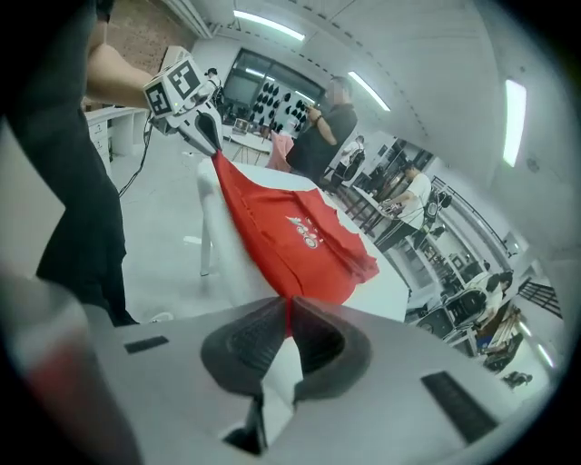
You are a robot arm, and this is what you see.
estimated depth of point (357, 112) = 322.5 cm
point (260, 298) ↔ point (357, 112) distance = 533.9 cm
real distance point (232, 123) to point (171, 188) = 328.5 cm
point (205, 311) to point (388, 310) dist = 95.7 cm
range to point (260, 298) = 19.9 cm
